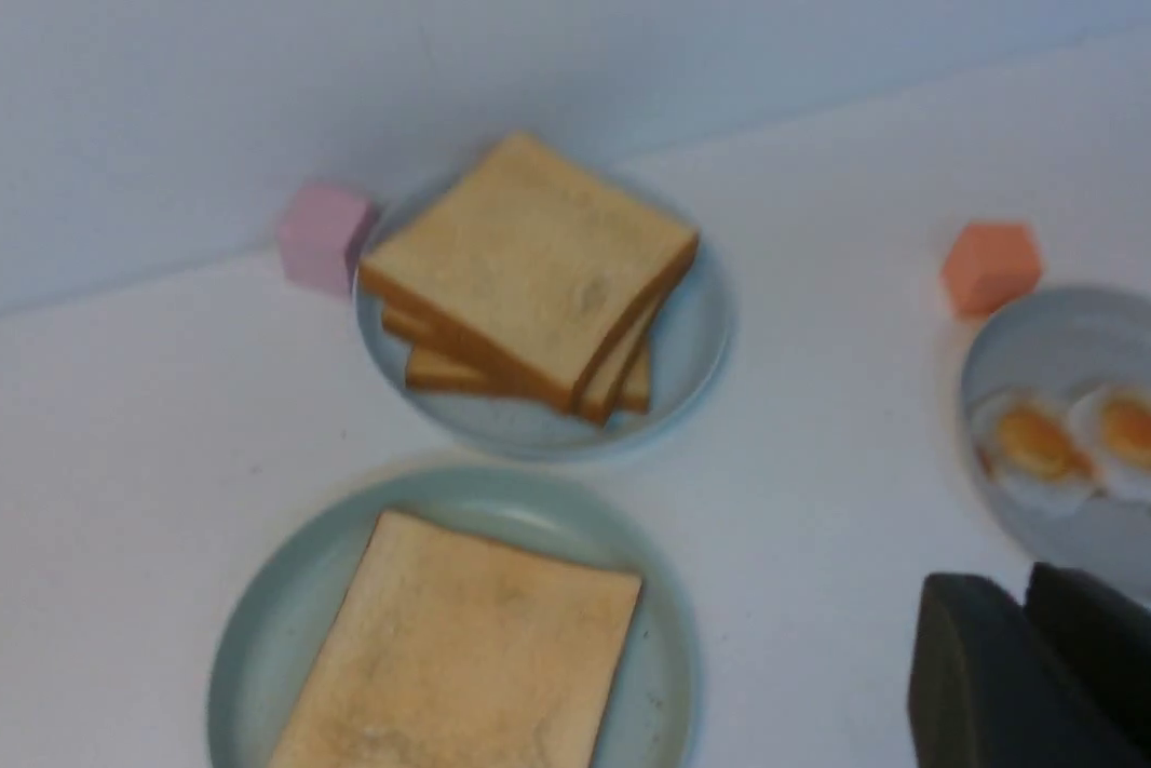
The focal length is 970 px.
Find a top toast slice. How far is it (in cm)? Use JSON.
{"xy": [536, 260], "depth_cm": 44.9}
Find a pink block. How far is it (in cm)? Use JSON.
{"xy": [329, 214], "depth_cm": 47.0}
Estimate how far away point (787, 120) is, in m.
0.61
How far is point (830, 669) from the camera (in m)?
0.43
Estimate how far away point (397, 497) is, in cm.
42.3
